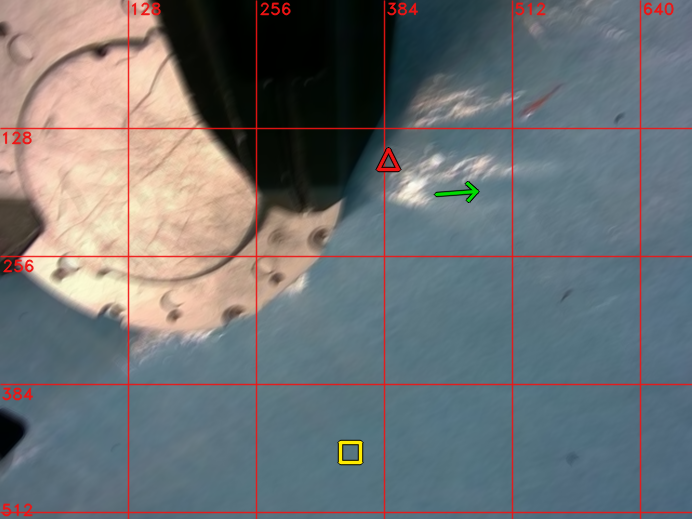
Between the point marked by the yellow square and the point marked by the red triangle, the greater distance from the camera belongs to the point marked by the yellow square.
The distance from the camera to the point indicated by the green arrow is 134 millimeters.
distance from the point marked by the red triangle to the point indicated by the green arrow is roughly 29 millimeters
